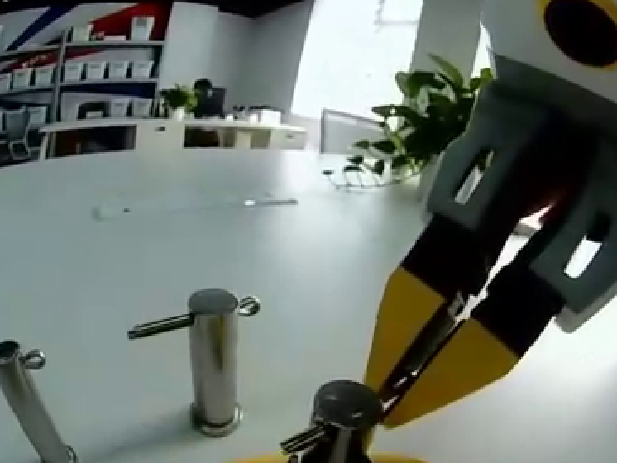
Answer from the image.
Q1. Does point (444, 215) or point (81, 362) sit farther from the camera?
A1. Point (81, 362) is the more distant one.

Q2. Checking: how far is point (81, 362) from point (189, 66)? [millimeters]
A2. 5594 millimetres

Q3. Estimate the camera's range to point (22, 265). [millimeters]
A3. Maybe 243 millimetres.

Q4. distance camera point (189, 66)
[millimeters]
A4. 4781 millimetres, roughly.

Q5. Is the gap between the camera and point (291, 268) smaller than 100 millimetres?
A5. Nope

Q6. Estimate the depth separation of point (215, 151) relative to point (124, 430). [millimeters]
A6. Approximately 873 millimetres.

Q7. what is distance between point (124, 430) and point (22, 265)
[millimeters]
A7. That's roughly 224 millimetres.

